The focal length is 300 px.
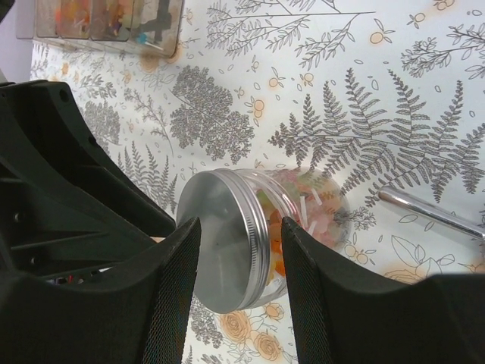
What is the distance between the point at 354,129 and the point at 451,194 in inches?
3.08

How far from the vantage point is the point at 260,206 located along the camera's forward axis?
0.507 feet

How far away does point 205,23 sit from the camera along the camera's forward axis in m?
0.309

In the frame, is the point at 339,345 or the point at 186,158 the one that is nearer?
the point at 339,345

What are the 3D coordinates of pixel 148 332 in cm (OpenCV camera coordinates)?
(-2.2, 3.5, 7.0)

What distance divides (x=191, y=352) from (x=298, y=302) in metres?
0.310

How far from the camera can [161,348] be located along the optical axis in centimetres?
8.1

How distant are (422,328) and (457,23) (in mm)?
220

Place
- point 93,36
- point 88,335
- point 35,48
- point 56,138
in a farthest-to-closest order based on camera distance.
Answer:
point 35,48
point 93,36
point 56,138
point 88,335

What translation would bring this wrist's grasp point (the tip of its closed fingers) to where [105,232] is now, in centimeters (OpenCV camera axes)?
(-7.7, 0.8, 2.0)

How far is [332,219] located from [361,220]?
3.3 centimetres

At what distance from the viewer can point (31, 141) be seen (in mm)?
171

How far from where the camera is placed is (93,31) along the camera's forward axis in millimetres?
334

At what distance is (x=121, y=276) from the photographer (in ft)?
0.250

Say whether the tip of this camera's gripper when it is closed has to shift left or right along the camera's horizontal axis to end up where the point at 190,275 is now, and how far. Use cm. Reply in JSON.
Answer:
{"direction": "left", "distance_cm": 2.0}

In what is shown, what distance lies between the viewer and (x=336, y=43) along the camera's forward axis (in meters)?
0.230

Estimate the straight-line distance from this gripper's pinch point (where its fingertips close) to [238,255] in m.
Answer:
0.016

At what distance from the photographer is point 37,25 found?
414 millimetres

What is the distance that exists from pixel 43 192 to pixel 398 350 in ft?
0.527

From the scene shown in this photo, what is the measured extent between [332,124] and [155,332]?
0.673 feet

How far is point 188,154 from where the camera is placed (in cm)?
33.6

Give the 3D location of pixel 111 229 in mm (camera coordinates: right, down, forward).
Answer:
(-74, 25, 169)

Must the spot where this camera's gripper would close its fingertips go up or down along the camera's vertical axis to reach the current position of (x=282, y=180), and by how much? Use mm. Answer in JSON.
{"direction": "up", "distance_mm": 22}

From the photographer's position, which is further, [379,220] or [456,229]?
[379,220]

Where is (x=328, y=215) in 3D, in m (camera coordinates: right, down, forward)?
(0.059, 0.020, 0.205)

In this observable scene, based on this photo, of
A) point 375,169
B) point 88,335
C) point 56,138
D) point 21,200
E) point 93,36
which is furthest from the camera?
point 93,36

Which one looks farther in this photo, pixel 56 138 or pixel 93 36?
pixel 93 36
